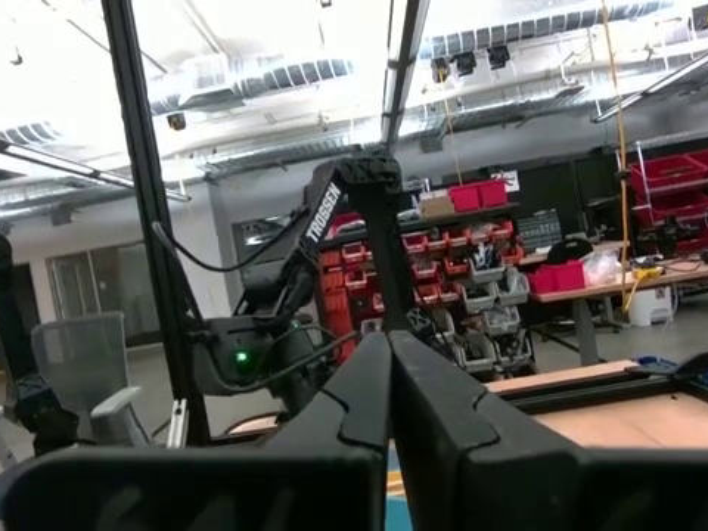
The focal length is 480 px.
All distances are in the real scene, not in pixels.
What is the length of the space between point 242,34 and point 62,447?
3286 millimetres

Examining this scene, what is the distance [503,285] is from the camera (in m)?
2.273

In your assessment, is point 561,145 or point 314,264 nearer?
point 314,264

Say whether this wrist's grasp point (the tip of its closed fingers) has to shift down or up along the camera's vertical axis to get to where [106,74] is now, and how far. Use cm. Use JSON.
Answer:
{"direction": "up", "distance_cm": 146.5}

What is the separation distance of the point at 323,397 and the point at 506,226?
2.327 meters

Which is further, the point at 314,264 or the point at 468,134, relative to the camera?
the point at 468,134

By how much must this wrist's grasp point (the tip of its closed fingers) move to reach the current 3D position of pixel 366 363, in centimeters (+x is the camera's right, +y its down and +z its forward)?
(-0.4, -0.1, -2.2)

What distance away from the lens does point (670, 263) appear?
7.984 ft

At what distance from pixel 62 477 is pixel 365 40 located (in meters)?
4.028

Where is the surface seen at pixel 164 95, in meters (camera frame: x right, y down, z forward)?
(-1.438, -1.290, 3.570)

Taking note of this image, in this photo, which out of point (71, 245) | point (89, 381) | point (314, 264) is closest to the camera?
point (314, 264)

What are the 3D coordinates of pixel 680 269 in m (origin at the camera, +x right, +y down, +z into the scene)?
(1.517, 0.017, 2.262)

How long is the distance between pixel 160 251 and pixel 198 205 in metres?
4.496

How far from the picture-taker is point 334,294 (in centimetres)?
279.7

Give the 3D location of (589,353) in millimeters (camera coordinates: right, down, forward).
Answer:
(1257, 471, 2594)

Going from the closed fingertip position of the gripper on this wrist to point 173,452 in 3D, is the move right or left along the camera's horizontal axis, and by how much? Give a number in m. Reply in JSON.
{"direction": "left", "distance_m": 0.020}

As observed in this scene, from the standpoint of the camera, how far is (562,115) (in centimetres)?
485.3

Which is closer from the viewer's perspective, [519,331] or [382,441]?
[382,441]

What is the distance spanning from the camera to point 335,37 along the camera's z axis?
3.592 metres

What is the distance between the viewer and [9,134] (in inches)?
150.22

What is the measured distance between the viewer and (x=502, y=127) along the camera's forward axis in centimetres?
485.5

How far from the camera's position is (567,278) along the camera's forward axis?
2.287 metres

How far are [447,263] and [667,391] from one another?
162.1 cm

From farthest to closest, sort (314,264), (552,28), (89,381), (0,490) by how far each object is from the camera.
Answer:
(552,28) → (89,381) → (0,490) → (314,264)

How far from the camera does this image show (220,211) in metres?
4.967

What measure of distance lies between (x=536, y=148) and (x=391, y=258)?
4623 mm

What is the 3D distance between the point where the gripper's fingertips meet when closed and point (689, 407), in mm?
703
